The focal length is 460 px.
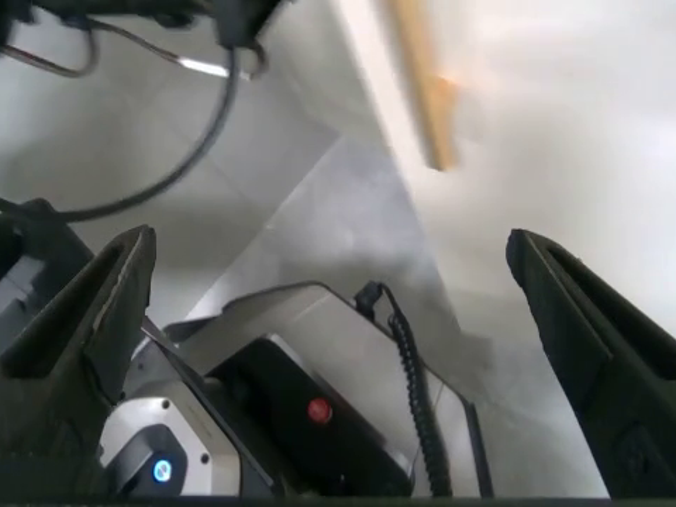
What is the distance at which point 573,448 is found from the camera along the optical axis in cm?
65.6

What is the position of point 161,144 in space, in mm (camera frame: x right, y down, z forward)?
(-281, -173, 716)

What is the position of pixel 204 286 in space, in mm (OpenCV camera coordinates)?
(-291, 72, 989)

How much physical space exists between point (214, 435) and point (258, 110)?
570 mm

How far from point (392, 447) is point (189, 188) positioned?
0.536 meters

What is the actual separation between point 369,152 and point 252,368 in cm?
52.5

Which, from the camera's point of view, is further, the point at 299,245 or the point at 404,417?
the point at 299,245

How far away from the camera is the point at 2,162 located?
0.590 m

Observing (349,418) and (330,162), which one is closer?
(349,418)

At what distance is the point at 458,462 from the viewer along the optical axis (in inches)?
23.90

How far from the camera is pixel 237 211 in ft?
2.997

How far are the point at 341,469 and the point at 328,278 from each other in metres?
0.410

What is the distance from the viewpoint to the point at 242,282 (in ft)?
3.261

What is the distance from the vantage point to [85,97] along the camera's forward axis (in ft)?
1.967

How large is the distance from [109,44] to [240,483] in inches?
21.70

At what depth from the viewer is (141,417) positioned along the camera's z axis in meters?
0.410

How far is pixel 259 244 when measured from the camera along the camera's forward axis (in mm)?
1006

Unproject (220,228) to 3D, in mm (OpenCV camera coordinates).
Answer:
(-236, -49, 911)

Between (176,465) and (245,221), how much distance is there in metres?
0.609

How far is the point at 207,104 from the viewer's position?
2.403 feet

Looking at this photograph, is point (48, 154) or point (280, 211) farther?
point (280, 211)
